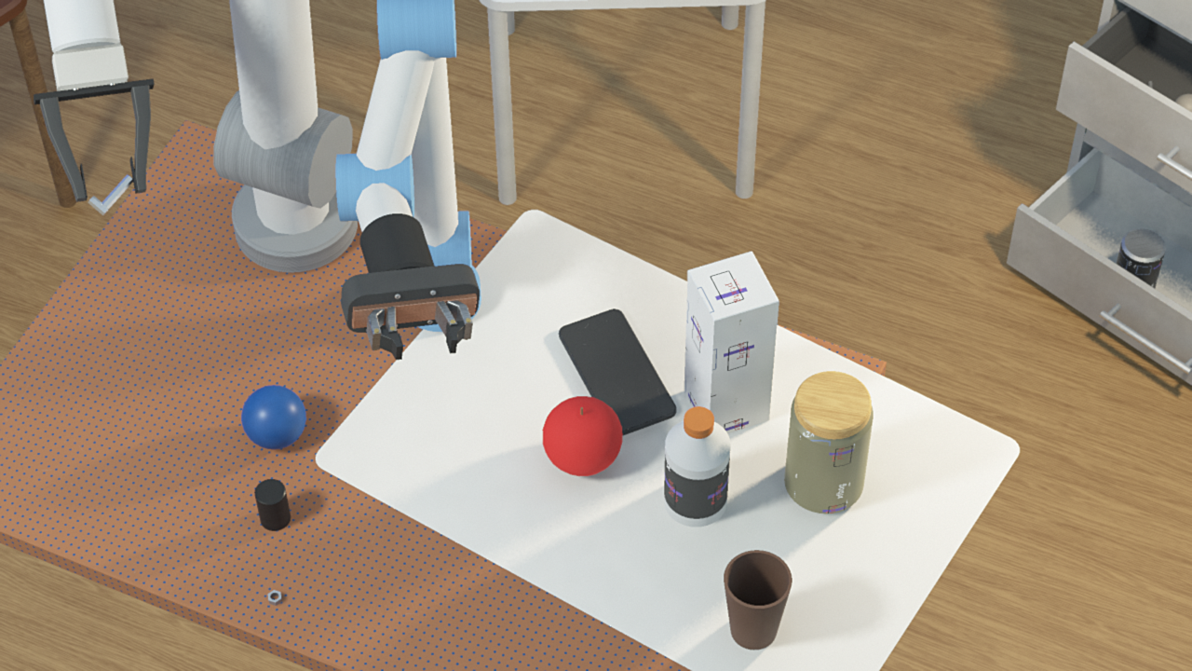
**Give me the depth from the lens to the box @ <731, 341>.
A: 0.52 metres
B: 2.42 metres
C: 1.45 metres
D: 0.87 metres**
B

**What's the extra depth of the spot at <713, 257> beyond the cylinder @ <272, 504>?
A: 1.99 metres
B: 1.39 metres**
B

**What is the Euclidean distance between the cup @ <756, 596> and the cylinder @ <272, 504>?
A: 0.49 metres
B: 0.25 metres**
A

